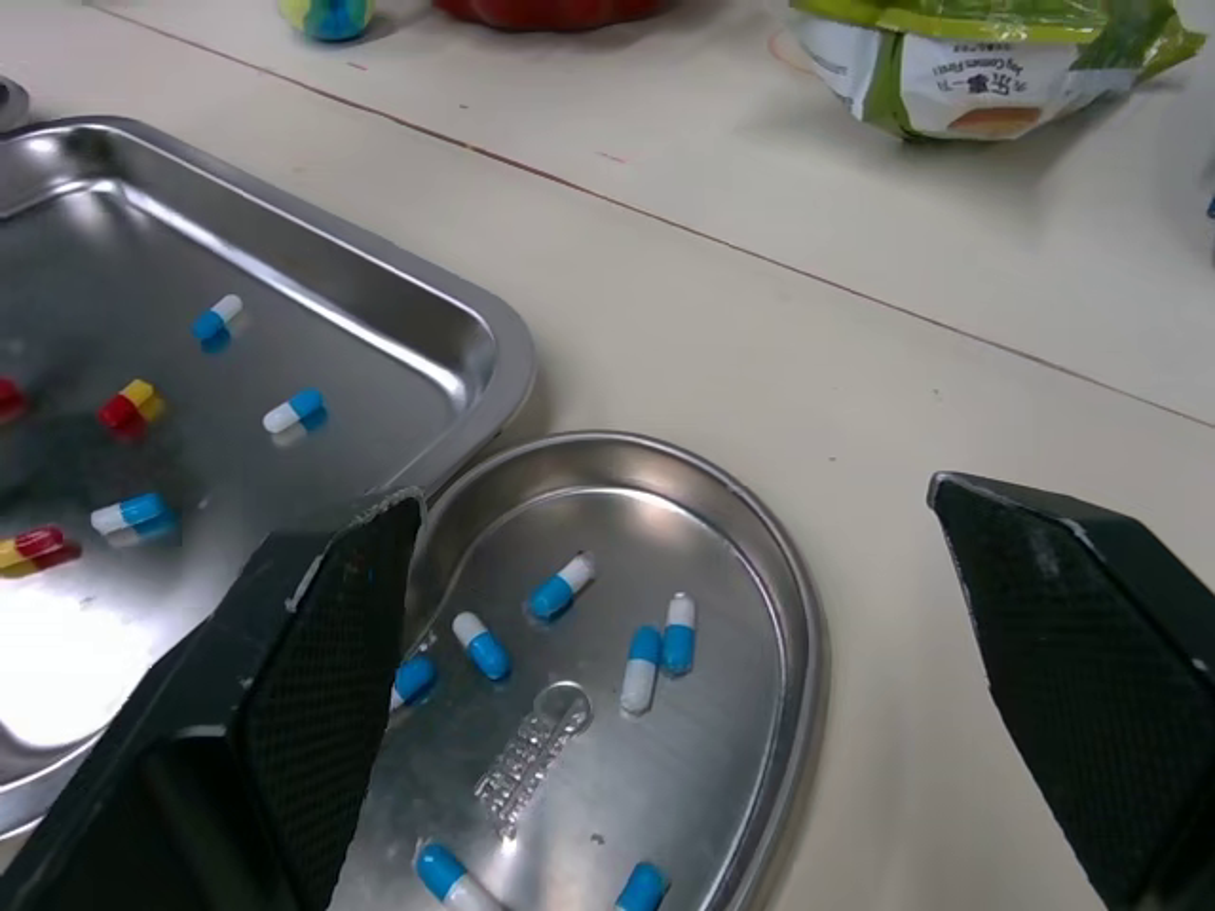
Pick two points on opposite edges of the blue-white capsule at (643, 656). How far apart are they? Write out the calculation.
Real size ≈ 2.2 cm
Opposite edges: (633, 712), (649, 626)
Size in the image = √((649 − 633)² + (712 − 626)²) = 87 px
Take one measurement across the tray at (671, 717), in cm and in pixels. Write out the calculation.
Real size ≈ 9.5 cm
Opposite edges: (436, 660), (816, 753)
Size in the image = √((816 − 436)² + (753 − 660)²) = 391 px
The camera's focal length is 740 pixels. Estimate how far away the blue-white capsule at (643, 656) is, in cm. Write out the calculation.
Distance = focal length × real size / size in the image = 740 × 2.2 / 87 = 18.7 cm
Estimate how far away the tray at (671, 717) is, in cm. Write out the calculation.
Distance = focal length × real size / size in the image = 740 × 9.5 / 391 = 18.0 cm
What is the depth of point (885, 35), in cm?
29.5
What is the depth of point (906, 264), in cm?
29.3
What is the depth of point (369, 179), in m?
0.341
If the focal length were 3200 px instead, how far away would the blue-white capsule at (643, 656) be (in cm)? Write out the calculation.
Distance = focal length × real size / size in the image = 3200 × 2.2 / 87 = 80.9 cm
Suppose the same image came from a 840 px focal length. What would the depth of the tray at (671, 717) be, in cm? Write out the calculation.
Distance = focal length × real size / size in the image = 840 × 9.5 / 391 = 20.4 cm
